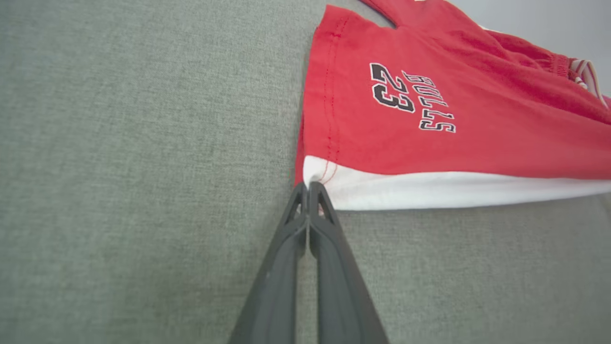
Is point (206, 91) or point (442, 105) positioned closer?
point (206, 91)

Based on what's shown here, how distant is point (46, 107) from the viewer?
91 mm

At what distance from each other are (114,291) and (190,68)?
4.07 inches

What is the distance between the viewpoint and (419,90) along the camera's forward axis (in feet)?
0.520

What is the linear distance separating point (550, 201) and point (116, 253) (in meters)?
0.272

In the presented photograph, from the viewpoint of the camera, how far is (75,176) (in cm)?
8.5

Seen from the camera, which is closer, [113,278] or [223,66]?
[113,278]

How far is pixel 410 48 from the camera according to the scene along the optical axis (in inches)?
7.17

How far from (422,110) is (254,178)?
0.115 metres

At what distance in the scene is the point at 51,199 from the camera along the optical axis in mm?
80

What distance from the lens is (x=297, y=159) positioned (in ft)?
0.371

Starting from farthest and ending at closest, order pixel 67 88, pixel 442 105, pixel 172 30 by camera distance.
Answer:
1. pixel 442 105
2. pixel 172 30
3. pixel 67 88

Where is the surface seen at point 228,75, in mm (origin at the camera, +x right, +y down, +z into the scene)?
(-40, -48, 124)

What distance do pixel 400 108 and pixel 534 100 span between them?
152mm

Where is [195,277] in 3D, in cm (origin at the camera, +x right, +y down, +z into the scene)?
(-4.0, 4.2, 8.6)

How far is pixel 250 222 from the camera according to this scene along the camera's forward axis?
0.097m

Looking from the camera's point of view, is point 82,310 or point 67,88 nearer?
point 82,310

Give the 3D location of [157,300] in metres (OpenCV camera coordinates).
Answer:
(-0.051, 0.048, 0.080)

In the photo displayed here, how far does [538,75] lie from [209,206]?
28.2cm

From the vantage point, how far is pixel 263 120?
0.118m

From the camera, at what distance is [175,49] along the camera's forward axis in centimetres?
12.2

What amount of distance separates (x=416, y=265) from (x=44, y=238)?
15.2cm

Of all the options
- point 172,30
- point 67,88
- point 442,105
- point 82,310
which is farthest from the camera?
point 442,105
